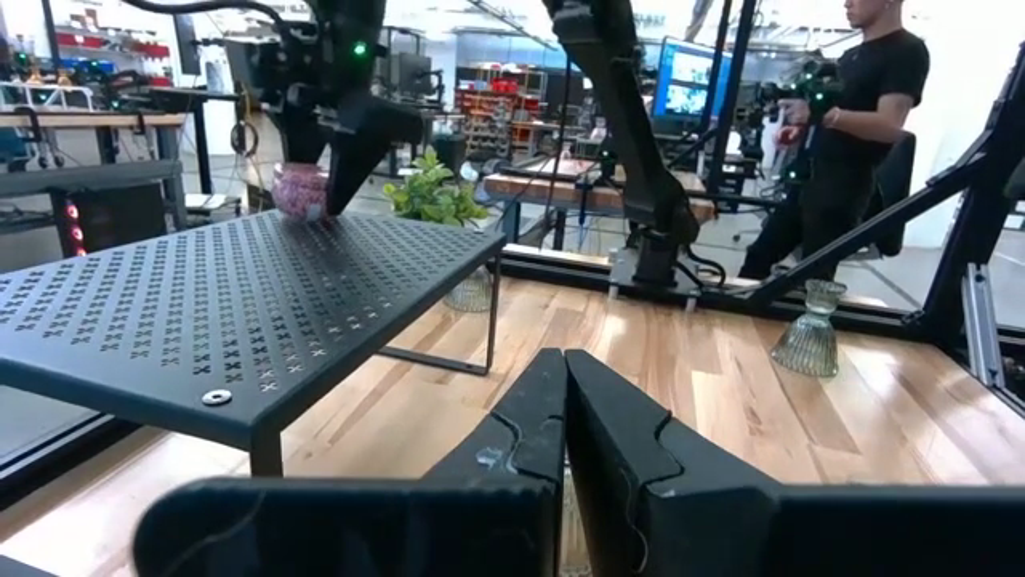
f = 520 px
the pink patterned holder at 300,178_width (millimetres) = 42
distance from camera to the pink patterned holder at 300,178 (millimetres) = 429
